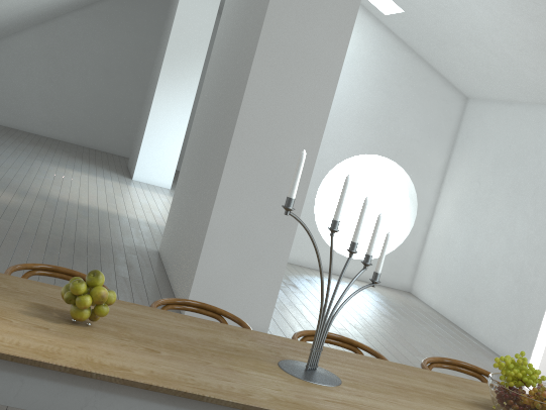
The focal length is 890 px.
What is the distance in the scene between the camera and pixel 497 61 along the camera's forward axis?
372 inches

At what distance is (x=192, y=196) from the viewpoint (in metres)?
8.31

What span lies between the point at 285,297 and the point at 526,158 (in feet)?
9.95

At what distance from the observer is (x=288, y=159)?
712 cm

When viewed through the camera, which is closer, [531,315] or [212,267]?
[212,267]

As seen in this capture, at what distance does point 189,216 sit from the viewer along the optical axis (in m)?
8.18

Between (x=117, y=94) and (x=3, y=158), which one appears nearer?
(x=3, y=158)

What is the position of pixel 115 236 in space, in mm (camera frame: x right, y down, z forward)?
(-1751, 353, 9863)

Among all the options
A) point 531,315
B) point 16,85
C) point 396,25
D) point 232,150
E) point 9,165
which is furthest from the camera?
point 16,85

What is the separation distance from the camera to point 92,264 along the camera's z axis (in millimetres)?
8181

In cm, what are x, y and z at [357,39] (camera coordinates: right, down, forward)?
(105, -205, 1119)

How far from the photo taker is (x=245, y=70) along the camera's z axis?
7173 mm

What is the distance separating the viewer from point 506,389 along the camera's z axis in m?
3.62

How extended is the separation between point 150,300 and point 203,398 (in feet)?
14.9

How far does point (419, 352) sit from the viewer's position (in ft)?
27.5

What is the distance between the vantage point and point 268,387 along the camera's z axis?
3.27 meters

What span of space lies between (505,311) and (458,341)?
57 cm

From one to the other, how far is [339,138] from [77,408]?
28.4 ft

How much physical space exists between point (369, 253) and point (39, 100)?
16.6m

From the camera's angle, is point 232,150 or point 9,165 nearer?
point 232,150

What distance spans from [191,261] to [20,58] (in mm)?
12995

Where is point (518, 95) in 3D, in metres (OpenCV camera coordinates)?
(2.70, -1.21, 10.02)

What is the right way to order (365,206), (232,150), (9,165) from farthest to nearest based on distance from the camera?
(9,165) → (232,150) → (365,206)
